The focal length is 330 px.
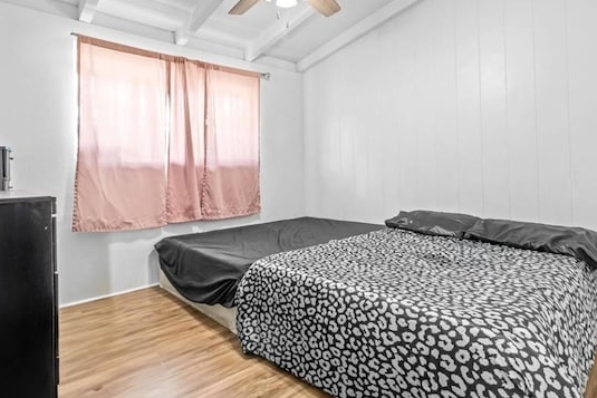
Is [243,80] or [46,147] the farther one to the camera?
[243,80]

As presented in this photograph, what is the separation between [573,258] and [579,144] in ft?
3.30

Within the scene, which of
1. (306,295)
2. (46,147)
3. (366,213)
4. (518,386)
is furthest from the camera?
(366,213)

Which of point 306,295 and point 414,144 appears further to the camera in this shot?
point 414,144

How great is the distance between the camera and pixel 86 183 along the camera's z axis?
109 inches

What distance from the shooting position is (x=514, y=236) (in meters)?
2.43

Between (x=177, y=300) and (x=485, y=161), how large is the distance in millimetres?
3009

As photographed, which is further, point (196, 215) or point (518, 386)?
point (196, 215)

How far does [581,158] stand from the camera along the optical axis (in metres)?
2.64

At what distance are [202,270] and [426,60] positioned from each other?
9.60 feet

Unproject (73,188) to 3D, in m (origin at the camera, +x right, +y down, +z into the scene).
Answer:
(-1.96, -0.09, 2.76)

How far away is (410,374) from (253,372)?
894 millimetres

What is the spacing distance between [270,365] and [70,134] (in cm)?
249

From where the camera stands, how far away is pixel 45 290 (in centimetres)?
114

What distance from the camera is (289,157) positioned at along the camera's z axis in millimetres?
4518

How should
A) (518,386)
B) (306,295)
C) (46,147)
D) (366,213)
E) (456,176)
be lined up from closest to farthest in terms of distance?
(518,386) < (306,295) < (46,147) < (456,176) < (366,213)

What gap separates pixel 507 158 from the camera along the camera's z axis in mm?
2984

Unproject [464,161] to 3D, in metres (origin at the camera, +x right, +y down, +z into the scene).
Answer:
(1.54, -0.36, 3.22)

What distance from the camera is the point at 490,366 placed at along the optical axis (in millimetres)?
1166

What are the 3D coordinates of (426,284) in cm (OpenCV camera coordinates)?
(62, 42, 167)

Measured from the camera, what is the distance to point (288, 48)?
416 cm

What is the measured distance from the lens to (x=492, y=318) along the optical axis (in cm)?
130

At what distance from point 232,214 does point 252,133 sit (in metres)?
1.01
